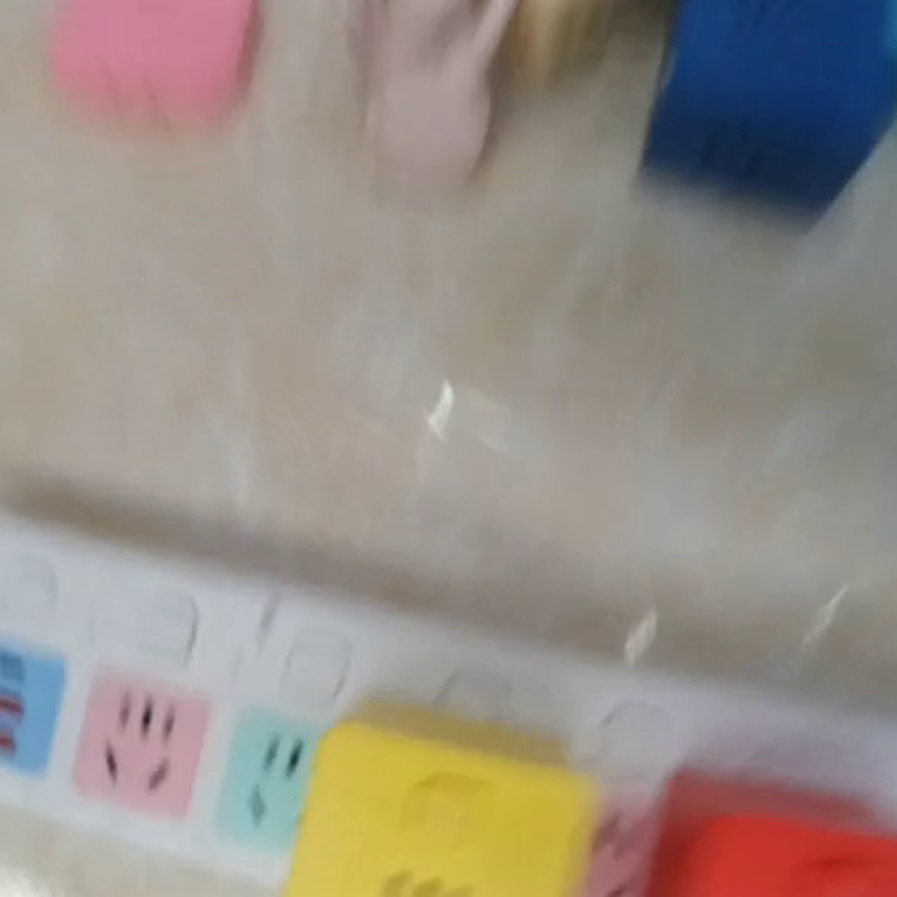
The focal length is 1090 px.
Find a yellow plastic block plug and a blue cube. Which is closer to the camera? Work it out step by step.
Yellow plastic block plug: at (448, 825), depth ≈ 22.2 cm
Blue cube: at (780, 82), depth ≈ 26.8 cm
Depths: 22.2 < 26.8
Answer: yellow plastic block plug
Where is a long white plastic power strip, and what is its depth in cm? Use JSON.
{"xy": [99, 682], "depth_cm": 29.7}
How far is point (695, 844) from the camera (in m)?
0.220
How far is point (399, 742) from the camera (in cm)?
22.9
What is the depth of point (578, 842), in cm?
21.7
